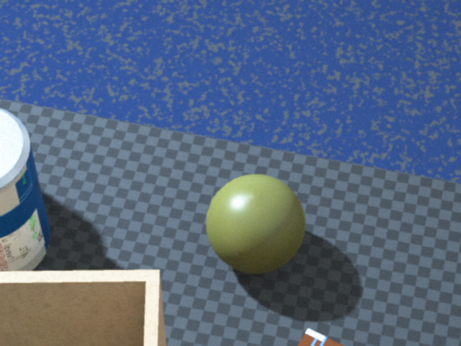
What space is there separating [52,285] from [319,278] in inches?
9.84

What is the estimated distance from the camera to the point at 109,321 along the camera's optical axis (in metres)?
0.64

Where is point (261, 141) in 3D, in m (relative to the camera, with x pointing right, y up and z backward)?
(0.050, 0.050, -1.870)

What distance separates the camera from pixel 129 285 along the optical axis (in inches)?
23.91

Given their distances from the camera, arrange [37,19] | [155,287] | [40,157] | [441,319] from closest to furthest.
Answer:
[155,287] → [441,319] → [40,157] → [37,19]

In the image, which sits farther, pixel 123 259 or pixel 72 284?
pixel 123 259

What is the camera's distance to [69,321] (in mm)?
636

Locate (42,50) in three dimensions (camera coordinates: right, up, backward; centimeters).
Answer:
(-31.8, 20.8, -198.8)

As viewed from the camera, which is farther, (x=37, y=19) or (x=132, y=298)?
(x=37, y=19)

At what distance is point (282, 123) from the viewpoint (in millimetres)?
1892

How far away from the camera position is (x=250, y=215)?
2.486 ft

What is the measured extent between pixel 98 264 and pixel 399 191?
222 mm

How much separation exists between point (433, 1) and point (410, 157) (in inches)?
13.79

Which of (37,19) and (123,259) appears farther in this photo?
(37,19)

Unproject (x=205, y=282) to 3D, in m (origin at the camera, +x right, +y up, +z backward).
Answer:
(-0.017, -0.075, -0.801)

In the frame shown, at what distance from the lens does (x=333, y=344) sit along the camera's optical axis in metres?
0.74

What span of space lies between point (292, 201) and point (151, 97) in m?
1.17

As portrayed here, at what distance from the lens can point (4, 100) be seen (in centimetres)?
89.9

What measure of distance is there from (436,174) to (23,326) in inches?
50.01

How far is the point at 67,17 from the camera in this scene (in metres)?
2.03

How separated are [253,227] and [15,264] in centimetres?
16.3

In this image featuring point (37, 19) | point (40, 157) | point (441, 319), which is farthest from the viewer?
point (37, 19)

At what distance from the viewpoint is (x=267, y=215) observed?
0.76 meters
